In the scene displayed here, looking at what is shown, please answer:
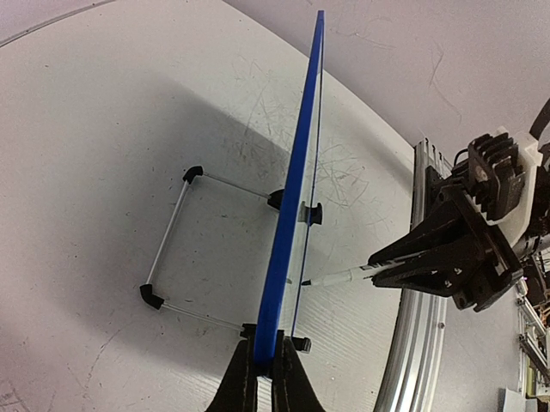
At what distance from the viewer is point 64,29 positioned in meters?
0.33

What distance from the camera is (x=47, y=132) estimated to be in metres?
0.26

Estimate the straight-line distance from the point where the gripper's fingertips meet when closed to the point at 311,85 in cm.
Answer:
12.4

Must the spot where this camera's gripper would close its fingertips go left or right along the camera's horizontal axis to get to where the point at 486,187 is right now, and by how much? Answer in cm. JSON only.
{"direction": "right", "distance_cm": 13.0}

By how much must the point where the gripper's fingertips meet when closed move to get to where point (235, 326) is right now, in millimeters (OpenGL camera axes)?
(-32, -70, -170)

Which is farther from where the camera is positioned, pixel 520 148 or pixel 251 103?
pixel 251 103

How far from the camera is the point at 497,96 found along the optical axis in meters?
0.51

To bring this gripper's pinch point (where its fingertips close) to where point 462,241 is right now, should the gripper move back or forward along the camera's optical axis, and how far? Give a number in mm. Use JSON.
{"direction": "forward", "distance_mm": 84}

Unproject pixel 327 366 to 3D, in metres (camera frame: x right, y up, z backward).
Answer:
(0.067, -0.184, -0.286)

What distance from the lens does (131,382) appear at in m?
0.20

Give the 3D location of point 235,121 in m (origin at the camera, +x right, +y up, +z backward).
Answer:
(-0.046, 0.111, -0.399)

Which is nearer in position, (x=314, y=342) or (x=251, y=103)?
(x=314, y=342)

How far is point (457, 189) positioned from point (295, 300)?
20.2 cm

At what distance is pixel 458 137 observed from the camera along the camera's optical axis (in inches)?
24.29

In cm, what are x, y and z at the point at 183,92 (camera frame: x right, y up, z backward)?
(-11.9, 15.3, -38.1)

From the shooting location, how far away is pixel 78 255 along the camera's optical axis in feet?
0.74

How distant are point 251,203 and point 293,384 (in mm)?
284

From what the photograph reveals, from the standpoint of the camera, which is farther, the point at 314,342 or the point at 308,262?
the point at 308,262

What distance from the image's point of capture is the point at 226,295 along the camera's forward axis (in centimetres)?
27.7

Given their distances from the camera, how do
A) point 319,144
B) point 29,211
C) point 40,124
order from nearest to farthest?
point 29,211 → point 40,124 → point 319,144

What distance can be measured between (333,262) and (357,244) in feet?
0.19

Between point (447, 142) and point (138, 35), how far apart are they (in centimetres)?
72.1

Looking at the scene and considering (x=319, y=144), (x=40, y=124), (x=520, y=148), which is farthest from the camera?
(x=319, y=144)

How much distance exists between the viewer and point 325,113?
523 millimetres

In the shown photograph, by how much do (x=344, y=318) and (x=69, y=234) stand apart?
1.032ft

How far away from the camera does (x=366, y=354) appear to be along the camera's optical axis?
1.036 ft

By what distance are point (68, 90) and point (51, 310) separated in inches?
10.38
